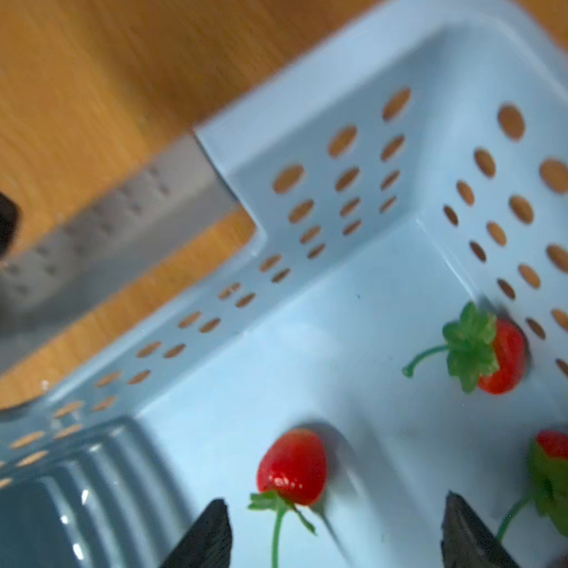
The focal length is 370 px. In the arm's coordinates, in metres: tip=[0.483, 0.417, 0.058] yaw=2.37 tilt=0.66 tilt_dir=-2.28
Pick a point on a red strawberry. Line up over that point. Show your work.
Red strawberry: pixel (292, 470)
Where the gripper would land: (328, 482)
Gap right in the picture ~ -0.013 m
Gap up in the picture ~ 0.004 m
Picture right, in the arm's axes = (cos(yaw), sin(yaw)) = (cos(2.37), sin(2.37)) = (-0.717, 0.697)
Picture up, in the arm's axes = (-sin(yaw), cos(yaw)) = (-0.697, -0.717)
Move = gap right * picture right + gap up * picture up = -0.013 * (-0.717, 0.697) + 0.004 * (-0.697, -0.717) = (0.007, -0.012) m
Goal = tip + move = (0.483, 0.417) + (0.007, -0.012) = (0.490, 0.405) m
Distance to move = sqrt(0.007**2 + (-0.012)**2) = 0.014 m
Already lined up (within 0.02 m)? 0.014 < 0.02, so yes
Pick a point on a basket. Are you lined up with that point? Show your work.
Basket: pixel (432, 166)
Where the gripper would land: (328, 482)
Gap right in the picture ~ 0.033 m
Gap up in the picture ~ 0.095 m
Picture right, in the arm's axes = (cos(yaw), sin(yaw)) = (cos(2.37), sin(2.37)) = (-0.717, 0.697)
Picture up, in the arm's axes = (-sin(yaw), cos(yaw)) = (-0.697, -0.717)
Move = gap right * picture right + gap up * picture up = 0.033 * (-0.717, 0.697) + 0.095 * (-0.697, -0.717) = (-0.090, -0.045) m
Goal = tip + move = (0.483, 0.417) + (-0.090, -0.045) = (0.393, 0.372) m
Distance to move = sqrt((-0.090)**2 + (-0.045)**2) = 0.101 m
Lined up (within 0.02 m)? 0.101 >= 0.02, so no
